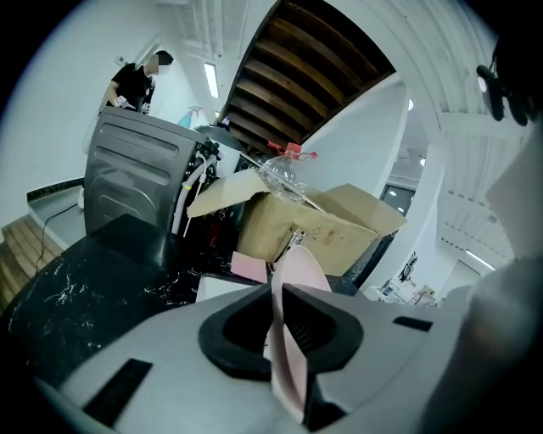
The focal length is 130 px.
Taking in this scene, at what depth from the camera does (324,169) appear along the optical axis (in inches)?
52.75

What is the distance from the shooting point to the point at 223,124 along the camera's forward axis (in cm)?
96.5

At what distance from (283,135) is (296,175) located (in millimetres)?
1688

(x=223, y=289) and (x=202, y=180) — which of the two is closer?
(x=223, y=289)

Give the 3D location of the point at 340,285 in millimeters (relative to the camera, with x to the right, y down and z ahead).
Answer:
(319, 312, 530)

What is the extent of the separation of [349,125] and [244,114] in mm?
1449

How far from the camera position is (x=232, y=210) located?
1.341 meters

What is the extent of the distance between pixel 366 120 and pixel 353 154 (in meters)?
0.452

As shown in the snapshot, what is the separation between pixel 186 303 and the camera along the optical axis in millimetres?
174

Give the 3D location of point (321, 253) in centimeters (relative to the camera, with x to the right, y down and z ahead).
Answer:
(18.8, 13.2, 48.1)

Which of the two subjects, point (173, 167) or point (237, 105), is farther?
point (237, 105)

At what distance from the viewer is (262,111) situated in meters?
1.512

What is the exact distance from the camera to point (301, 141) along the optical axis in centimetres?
181.9

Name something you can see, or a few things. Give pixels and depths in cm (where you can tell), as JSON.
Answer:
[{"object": "plate", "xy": [293, 280]}, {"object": "cardboard box", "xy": [321, 224], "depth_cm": 41.4}, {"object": "clear plastic bottle", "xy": [283, 174]}]

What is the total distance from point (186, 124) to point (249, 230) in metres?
0.722

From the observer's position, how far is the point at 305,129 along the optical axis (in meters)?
1.597

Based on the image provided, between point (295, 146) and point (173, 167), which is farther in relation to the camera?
point (295, 146)

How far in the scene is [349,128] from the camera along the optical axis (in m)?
1.151
